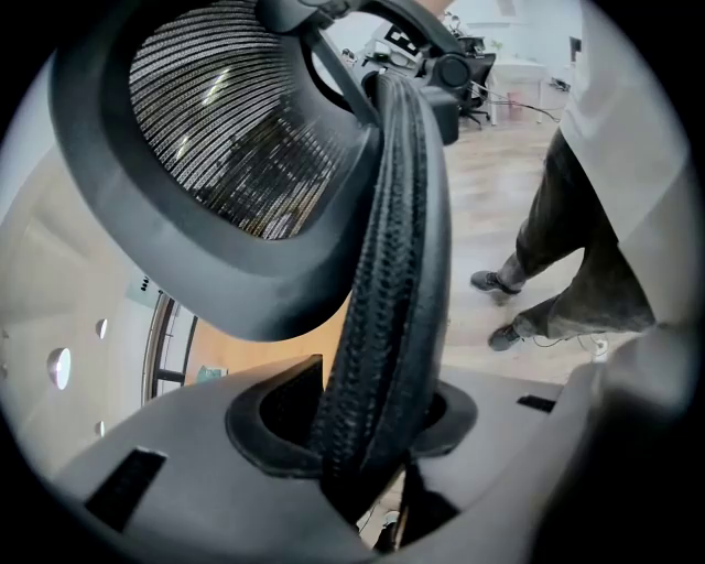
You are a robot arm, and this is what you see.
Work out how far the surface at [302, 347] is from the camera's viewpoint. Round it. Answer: 35 cm
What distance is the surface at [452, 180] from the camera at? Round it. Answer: 123 cm
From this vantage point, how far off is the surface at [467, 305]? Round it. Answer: 85 cm
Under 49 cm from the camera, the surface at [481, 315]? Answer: no
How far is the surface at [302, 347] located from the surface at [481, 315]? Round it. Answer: 96 cm
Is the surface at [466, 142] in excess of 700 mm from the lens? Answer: yes
